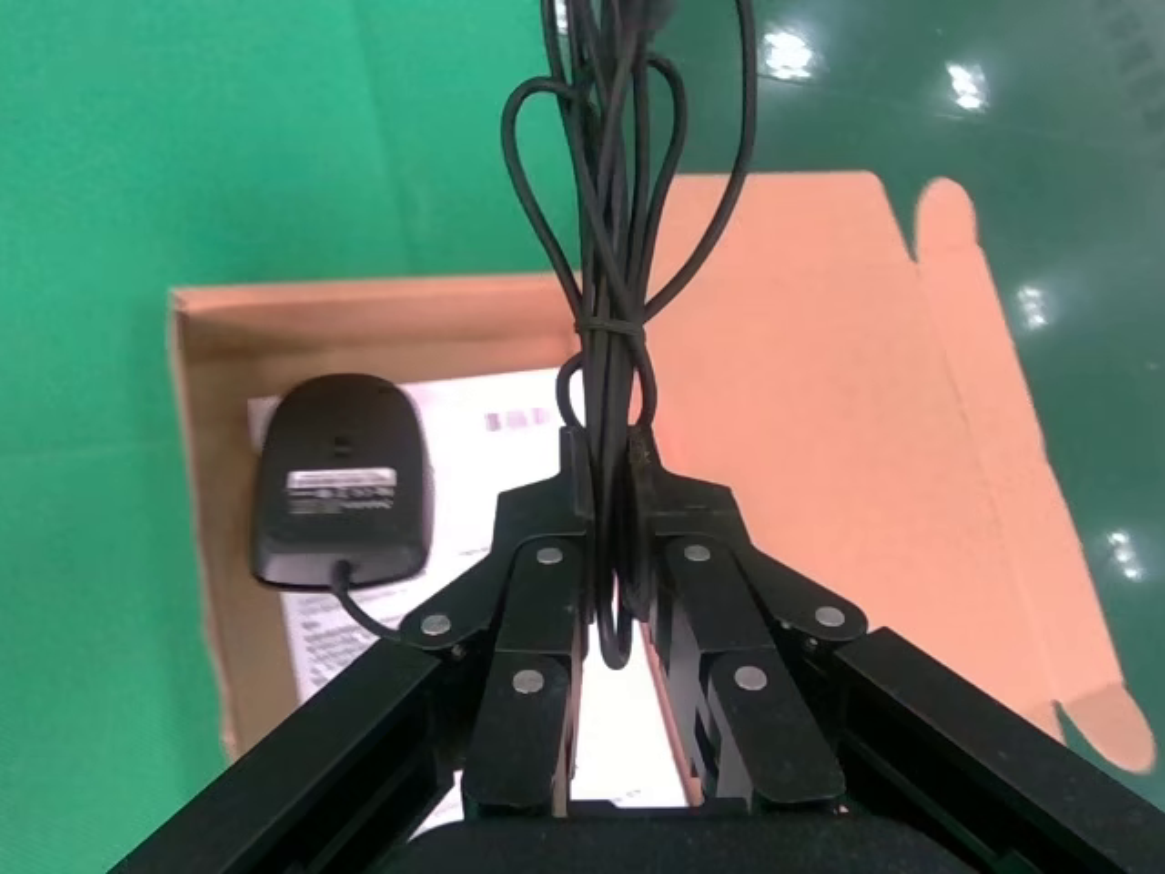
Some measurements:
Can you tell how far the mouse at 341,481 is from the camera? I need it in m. Around 0.271m
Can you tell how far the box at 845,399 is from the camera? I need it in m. Around 0.366m
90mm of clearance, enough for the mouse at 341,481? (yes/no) Yes
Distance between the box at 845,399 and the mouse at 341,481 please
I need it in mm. Around 230mm
